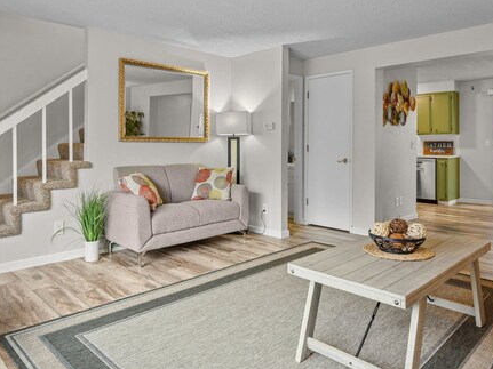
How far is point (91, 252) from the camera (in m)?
3.59
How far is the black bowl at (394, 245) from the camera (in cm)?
208.2
